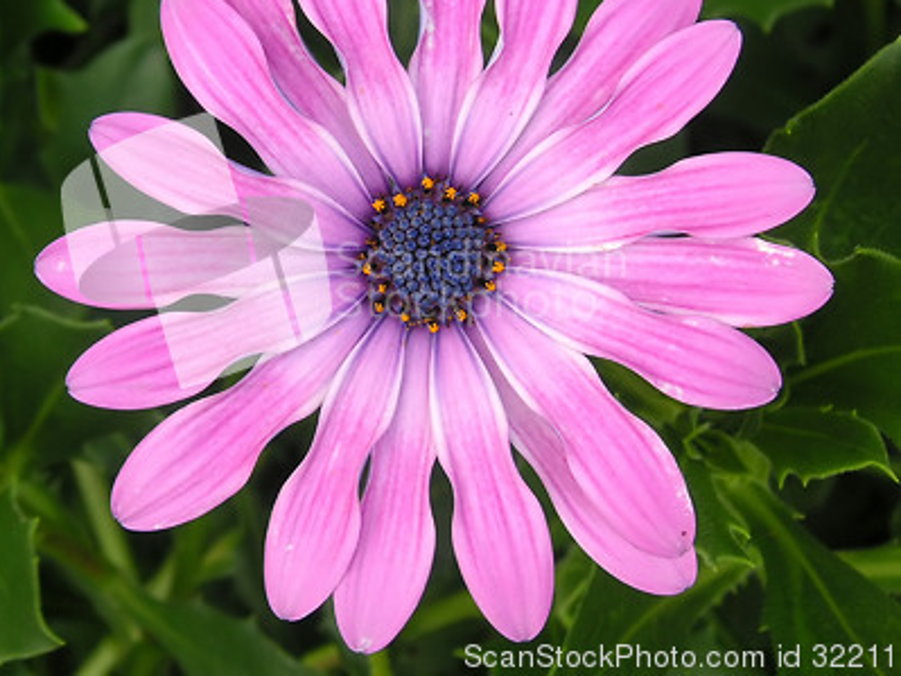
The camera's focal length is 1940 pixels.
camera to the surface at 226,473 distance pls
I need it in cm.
Approx. 15.4 cm
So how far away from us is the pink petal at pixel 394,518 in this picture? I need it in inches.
Approx. 6.1 in
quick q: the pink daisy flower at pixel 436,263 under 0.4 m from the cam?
Yep
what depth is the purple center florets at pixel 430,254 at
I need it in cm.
Approx. 16.8 cm
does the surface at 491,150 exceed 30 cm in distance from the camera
Nope
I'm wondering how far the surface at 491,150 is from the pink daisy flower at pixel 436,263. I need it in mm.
Approx. 11 mm
